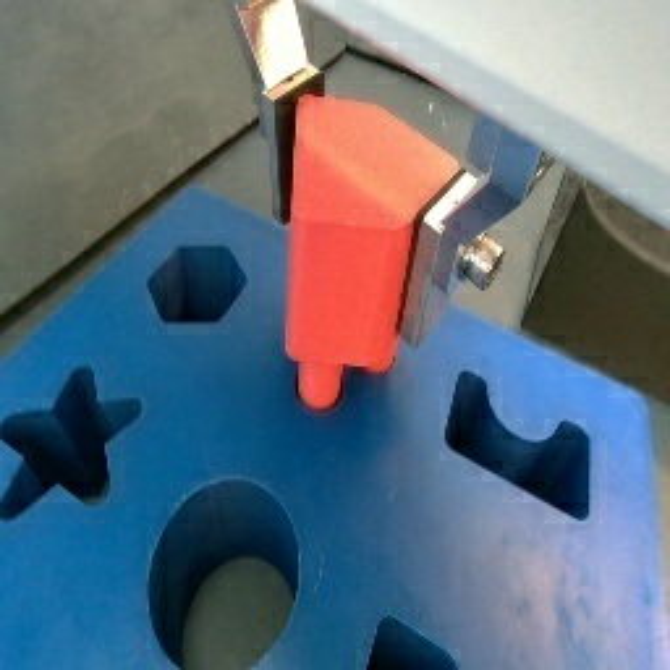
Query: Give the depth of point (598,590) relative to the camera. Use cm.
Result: 12.3 cm
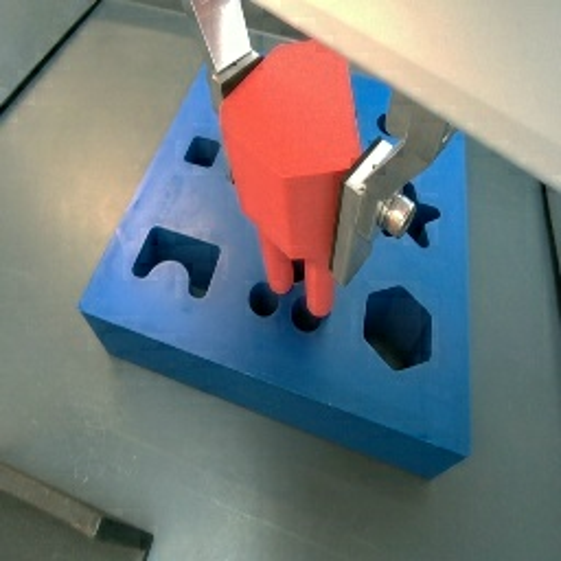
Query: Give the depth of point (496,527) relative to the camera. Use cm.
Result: 20.3 cm
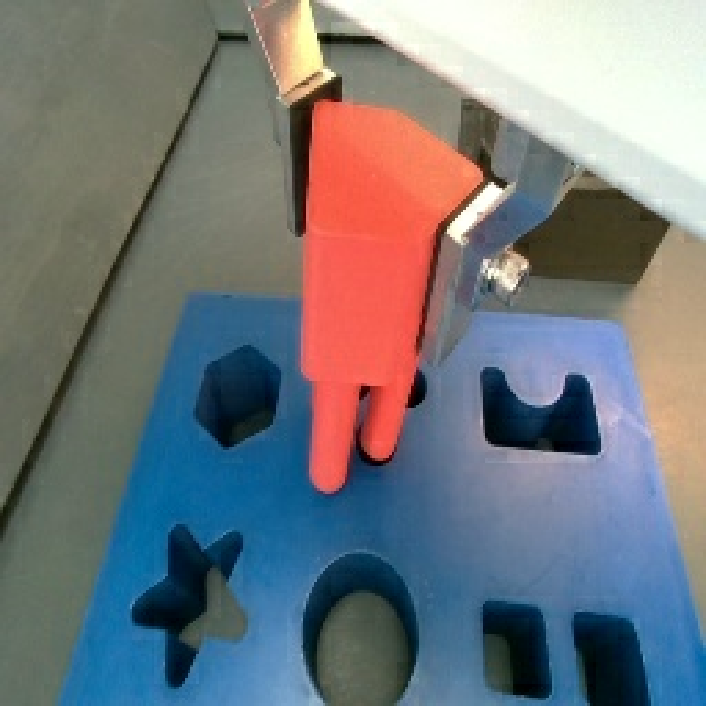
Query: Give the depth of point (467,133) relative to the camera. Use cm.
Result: 33.3 cm
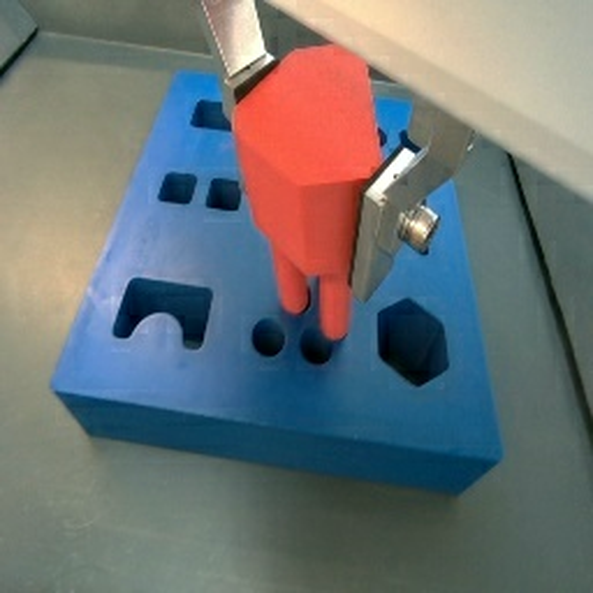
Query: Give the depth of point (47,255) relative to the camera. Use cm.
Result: 27.9 cm
